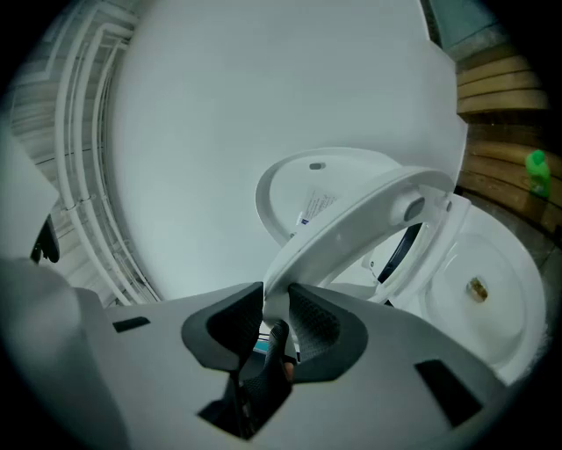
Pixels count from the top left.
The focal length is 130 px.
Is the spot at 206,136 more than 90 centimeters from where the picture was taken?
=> no
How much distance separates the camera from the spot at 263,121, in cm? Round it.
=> About 40 centimeters from the camera.
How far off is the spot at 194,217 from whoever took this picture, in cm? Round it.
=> About 66 centimeters from the camera.
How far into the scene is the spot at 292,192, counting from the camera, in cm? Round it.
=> Depth: 46 centimeters.
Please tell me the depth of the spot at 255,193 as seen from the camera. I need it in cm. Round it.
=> Around 49 centimeters.
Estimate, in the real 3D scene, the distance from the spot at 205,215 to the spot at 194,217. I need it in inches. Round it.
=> Just about 4 inches.
